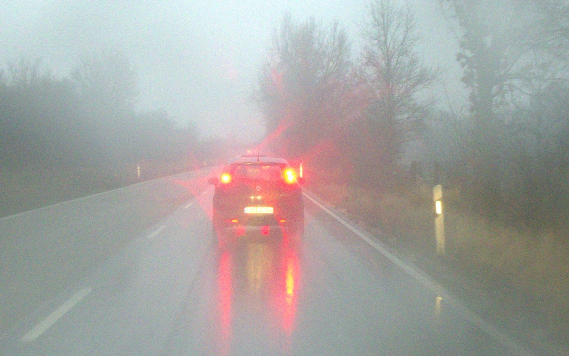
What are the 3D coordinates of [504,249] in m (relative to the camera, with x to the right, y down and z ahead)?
(3.13, 1.01, 17.53)

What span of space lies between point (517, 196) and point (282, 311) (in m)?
8.65

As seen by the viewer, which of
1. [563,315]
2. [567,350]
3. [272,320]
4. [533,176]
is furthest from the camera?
[533,176]

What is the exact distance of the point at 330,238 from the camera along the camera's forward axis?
834 inches

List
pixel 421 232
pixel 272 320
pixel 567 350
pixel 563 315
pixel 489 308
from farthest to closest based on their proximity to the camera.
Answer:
pixel 272 320 → pixel 421 232 → pixel 489 308 → pixel 563 315 → pixel 567 350

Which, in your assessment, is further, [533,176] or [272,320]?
[533,176]

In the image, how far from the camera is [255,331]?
21163 mm

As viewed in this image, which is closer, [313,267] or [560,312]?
[560,312]

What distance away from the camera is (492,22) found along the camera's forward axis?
28639mm

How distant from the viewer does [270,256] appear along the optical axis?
21177 mm

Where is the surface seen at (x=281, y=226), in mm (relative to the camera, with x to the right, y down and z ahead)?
(-41, 829, 21165)

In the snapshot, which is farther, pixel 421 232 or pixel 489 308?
pixel 421 232

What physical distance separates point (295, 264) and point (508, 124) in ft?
33.1

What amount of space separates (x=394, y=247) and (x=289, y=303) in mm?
3217

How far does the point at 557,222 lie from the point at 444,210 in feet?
27.8

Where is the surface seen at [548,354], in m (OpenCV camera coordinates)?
(2.06, 1.36, 9.58)

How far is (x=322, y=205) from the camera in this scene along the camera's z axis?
21.2 meters

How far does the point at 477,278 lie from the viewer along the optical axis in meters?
15.8

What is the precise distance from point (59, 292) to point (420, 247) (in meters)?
7.06

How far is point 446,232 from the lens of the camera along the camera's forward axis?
18.4 metres

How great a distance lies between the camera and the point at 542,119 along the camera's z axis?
2781cm

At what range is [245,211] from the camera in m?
21.2

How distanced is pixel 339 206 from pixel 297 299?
5.84 ft
